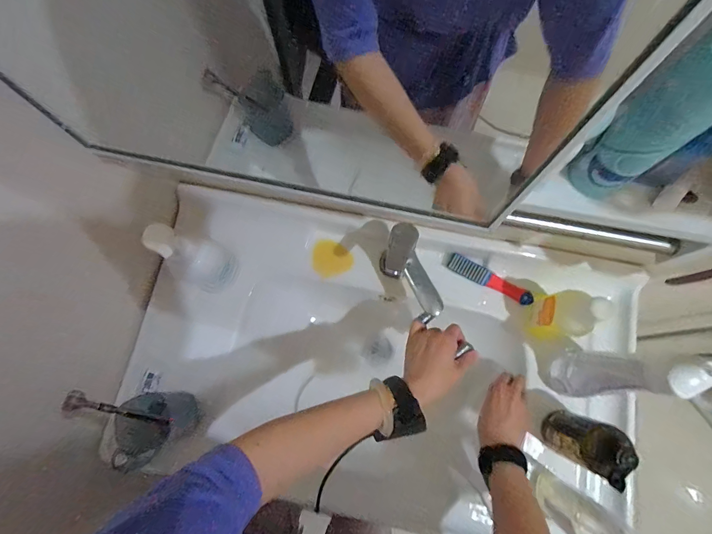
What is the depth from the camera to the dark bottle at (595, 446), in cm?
47.9
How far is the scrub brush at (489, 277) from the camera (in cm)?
59.1
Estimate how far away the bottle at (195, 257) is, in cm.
52.7
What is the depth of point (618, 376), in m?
0.425
